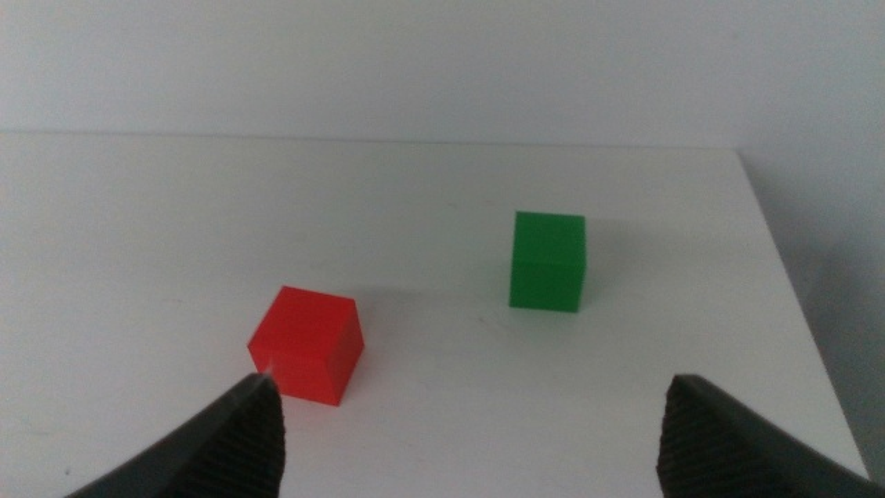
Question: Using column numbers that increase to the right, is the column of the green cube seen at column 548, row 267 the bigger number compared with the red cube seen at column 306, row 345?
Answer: yes

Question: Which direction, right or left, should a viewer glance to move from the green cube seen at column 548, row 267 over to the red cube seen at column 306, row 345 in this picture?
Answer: left

